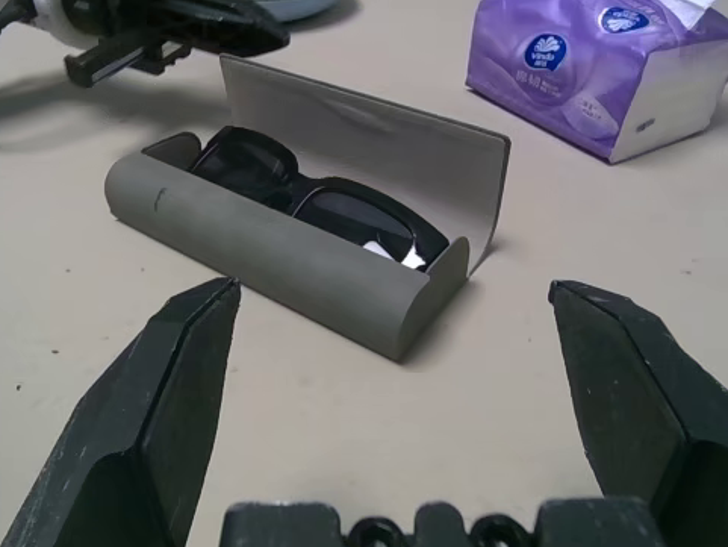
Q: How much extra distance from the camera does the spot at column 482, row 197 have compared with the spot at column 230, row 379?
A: 0.062 meters
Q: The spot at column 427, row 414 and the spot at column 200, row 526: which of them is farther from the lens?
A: the spot at column 427, row 414
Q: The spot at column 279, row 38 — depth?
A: 0.301 meters
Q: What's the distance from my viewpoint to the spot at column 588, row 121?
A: 0.325 meters
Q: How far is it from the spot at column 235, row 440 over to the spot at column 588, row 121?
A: 0.253 meters
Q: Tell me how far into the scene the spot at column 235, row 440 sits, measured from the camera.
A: 0.178 meters
